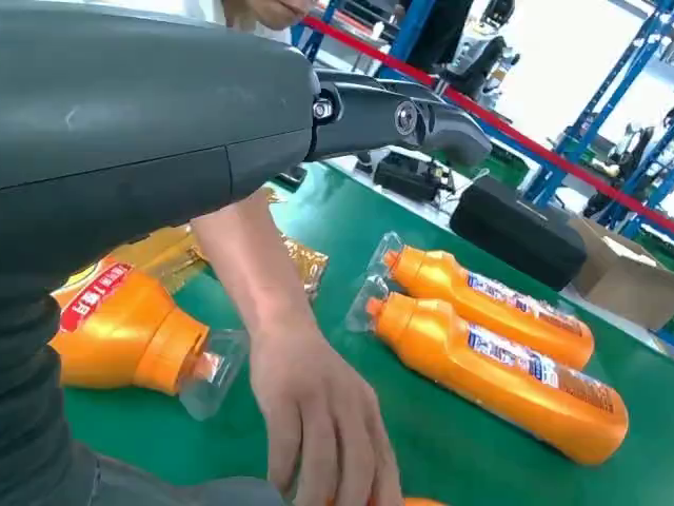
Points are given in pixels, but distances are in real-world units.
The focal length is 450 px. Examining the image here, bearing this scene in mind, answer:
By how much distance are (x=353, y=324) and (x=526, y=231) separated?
432 mm

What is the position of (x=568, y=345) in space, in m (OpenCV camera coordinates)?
(0.259, 0.103, 0.487)

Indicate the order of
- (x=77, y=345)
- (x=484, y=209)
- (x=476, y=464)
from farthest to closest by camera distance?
1. (x=484, y=209)
2. (x=476, y=464)
3. (x=77, y=345)

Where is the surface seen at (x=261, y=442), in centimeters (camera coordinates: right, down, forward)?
(-5.2, 13.2, 31.9)

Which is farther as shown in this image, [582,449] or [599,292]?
[599,292]

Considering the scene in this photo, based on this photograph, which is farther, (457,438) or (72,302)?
(457,438)

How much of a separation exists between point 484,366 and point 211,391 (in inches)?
9.19

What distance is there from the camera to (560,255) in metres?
0.725

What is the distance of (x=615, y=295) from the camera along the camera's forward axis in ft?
2.605

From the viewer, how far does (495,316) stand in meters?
0.489

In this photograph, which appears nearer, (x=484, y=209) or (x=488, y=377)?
(x=488, y=377)

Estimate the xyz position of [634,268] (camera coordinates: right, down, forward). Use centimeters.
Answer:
(53.3, 2.7, 76.7)

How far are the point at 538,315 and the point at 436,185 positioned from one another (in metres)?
0.392

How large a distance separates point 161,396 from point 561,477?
1.173 ft

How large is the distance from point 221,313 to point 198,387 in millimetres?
106

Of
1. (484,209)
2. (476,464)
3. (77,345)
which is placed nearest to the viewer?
(77,345)

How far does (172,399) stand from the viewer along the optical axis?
1.047 ft

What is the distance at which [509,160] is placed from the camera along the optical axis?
199.9cm

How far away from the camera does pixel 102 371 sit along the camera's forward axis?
0.920 feet

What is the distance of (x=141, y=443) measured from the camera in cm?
28.6

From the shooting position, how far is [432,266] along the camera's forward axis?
515mm

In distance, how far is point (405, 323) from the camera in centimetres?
41.6

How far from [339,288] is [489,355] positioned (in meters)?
0.179
